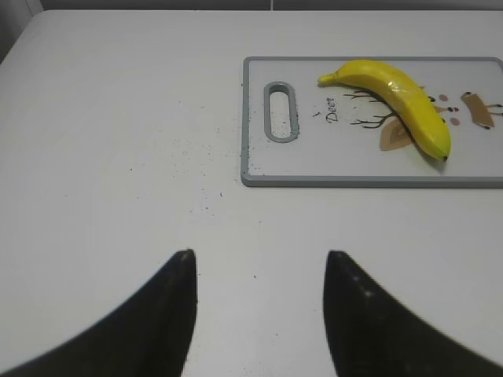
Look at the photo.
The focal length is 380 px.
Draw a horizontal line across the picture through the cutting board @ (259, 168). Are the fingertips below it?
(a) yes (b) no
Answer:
(a)
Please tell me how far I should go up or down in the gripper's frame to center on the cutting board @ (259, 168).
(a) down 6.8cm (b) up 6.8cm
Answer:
(a)
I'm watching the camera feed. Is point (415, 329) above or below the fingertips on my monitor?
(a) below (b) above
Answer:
(a)
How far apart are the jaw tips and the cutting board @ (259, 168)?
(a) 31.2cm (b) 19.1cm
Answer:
(a)
